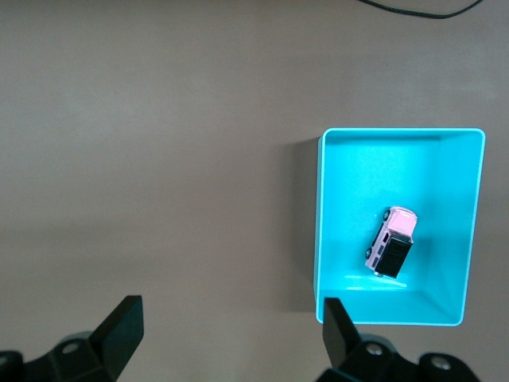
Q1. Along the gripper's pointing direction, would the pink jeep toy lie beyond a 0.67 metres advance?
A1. no

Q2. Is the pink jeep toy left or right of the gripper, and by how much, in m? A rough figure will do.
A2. 0.24 metres to the right

